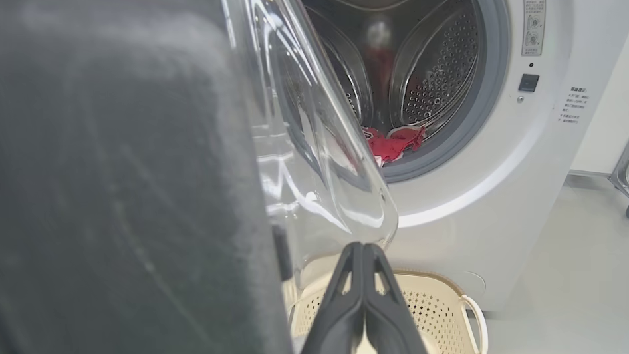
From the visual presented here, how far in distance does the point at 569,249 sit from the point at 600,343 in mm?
241

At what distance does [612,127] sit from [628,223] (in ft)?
0.88

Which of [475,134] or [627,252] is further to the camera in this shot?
[627,252]

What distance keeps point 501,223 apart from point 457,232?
0.184ft

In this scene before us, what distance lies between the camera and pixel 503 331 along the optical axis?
19.64 inches

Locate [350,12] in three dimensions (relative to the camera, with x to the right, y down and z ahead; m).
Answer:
(0.061, -0.271, 0.545)

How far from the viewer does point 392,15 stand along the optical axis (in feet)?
1.75

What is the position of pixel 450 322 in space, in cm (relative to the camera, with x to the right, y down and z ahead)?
(20.1, 21.6, 45.1)

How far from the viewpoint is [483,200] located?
1.282 ft

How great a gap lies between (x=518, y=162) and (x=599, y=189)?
780 millimetres

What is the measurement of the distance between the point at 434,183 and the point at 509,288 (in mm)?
221

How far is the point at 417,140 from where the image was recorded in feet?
1.44

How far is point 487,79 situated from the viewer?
1.152ft

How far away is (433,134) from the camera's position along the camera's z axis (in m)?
0.42

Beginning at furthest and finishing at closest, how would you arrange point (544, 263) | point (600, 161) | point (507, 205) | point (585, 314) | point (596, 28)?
point (600, 161)
point (544, 263)
point (585, 314)
point (507, 205)
point (596, 28)

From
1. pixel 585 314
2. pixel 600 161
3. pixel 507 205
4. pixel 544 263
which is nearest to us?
pixel 507 205

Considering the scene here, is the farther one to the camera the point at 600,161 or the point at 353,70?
the point at 600,161

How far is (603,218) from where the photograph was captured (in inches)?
29.50

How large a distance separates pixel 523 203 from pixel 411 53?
325 millimetres

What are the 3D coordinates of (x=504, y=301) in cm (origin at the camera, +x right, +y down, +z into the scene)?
(30.3, 20.0, 47.7)

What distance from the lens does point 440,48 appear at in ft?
1.80

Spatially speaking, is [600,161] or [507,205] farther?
[600,161]

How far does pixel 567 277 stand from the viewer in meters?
0.59
